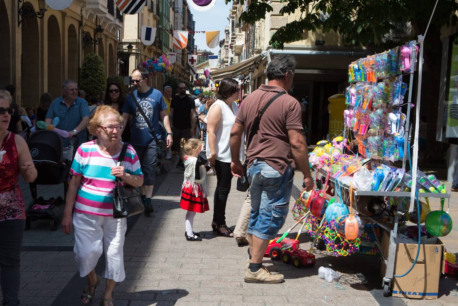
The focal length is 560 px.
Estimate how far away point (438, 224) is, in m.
4.742
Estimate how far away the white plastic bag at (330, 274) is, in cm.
519.5
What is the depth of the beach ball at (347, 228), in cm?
471.5
